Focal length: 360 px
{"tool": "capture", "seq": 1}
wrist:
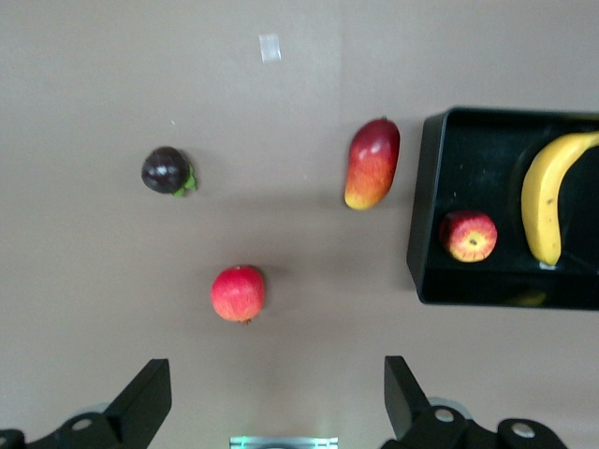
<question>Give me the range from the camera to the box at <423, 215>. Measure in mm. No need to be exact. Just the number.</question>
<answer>458</answer>
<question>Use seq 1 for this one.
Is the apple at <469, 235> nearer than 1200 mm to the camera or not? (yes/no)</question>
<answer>Yes.</answer>
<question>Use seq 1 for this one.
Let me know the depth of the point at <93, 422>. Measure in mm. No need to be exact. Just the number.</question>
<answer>104</answer>
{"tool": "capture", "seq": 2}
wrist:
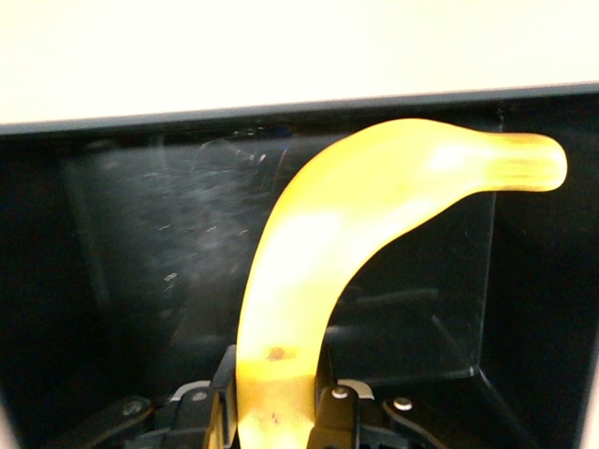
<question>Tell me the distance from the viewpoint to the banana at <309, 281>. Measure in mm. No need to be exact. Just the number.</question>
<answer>117</answer>
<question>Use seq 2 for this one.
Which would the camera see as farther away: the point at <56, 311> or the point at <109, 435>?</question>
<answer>point at <56, 311></answer>
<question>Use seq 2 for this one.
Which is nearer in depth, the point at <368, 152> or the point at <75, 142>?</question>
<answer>point at <368, 152></answer>
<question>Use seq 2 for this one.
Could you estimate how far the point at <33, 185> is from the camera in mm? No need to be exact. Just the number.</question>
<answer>216</answer>
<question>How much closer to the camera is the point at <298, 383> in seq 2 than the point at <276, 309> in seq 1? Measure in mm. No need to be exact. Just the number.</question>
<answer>448</answer>
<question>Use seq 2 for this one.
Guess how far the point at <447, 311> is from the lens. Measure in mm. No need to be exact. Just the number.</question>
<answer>292</answer>
